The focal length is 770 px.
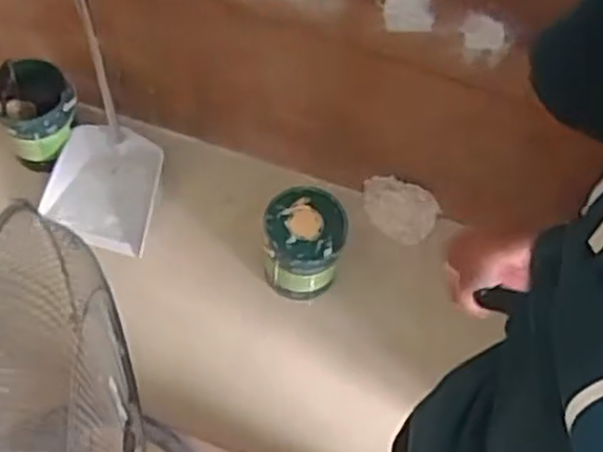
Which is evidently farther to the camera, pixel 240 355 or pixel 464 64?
pixel 240 355

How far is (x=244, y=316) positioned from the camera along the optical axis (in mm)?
1706

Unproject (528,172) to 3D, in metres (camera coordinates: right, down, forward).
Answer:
(0.468, -0.109, 1.579)

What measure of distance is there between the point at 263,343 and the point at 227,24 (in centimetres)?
67.2

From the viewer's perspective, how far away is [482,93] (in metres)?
1.488

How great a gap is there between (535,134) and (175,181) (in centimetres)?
85.3

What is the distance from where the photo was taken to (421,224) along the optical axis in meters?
1.832

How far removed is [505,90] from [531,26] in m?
0.180

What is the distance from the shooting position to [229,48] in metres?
1.571

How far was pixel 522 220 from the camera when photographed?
5.403 ft

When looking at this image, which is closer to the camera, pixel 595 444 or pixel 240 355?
pixel 595 444

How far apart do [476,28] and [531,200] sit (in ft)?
1.394

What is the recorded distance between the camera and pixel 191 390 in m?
1.566

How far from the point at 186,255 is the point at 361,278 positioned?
407 mm

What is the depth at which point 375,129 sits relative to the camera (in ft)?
5.352

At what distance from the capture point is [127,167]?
183.0 centimetres

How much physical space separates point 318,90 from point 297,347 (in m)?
0.554

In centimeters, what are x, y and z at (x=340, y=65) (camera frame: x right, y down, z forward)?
(7.7, -31.8, 153.0)

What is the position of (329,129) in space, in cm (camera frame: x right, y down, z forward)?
(6.2, -20.9, 167.1)

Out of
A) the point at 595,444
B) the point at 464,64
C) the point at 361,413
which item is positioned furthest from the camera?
the point at 361,413

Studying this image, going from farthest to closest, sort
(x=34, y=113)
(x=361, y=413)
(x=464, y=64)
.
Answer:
1. (x=34, y=113)
2. (x=361, y=413)
3. (x=464, y=64)

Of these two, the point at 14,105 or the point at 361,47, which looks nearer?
the point at 361,47

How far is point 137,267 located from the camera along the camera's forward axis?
170.6cm
